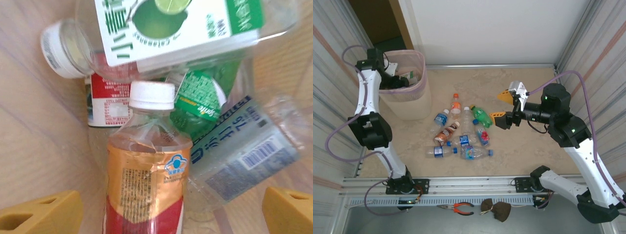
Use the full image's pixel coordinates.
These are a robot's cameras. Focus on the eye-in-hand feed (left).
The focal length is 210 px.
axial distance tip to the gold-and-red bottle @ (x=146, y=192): 2.3 cm
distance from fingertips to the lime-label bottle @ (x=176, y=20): 9.3 cm
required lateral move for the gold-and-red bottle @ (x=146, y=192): Left
